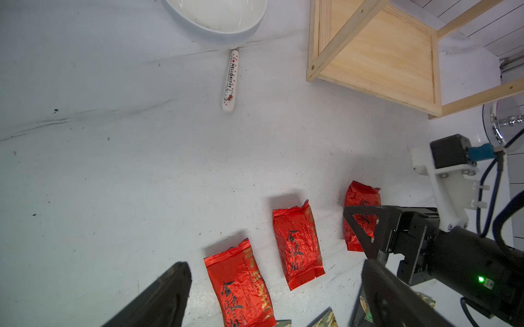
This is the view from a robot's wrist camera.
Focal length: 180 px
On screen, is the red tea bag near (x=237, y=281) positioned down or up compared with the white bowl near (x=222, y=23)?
Down.
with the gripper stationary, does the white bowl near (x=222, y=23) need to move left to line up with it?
No.
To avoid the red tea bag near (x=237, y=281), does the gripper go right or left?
Right.
